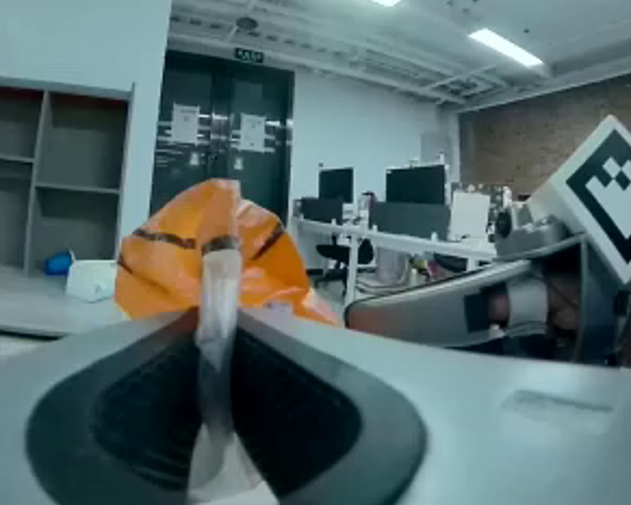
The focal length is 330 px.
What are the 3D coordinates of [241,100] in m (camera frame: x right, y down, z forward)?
(-0.788, -1.749, 3.475)

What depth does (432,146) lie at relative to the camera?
17.401 ft

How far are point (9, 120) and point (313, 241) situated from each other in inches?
151.34

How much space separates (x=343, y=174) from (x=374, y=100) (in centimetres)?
174.1

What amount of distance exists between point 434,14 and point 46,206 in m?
3.313

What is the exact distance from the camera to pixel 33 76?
2.048 feet

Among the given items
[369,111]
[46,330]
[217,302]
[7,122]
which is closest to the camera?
[217,302]

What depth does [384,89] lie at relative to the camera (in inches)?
180.75

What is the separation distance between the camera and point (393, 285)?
3.269 meters

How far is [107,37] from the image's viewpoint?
0.723 m

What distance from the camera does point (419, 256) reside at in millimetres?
3501

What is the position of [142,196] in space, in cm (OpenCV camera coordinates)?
(-52.3, -15.5, 89.9)

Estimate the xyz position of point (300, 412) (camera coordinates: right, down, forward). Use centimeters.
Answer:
(-0.2, 4.2, 8.9)

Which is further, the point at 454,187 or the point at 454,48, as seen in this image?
the point at 454,48

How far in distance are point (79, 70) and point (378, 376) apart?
43.12 inches

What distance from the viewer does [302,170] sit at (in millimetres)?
4094

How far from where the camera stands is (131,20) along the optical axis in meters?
0.750

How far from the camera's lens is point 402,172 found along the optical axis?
278.2cm

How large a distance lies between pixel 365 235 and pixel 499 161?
11.022 feet

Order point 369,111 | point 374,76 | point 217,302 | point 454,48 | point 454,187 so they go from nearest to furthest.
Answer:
point 217,302 < point 454,187 < point 454,48 < point 374,76 < point 369,111

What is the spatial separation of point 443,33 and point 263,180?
8.678 feet

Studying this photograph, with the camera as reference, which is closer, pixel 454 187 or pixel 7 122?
pixel 7 122

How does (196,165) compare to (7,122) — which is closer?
(7,122)
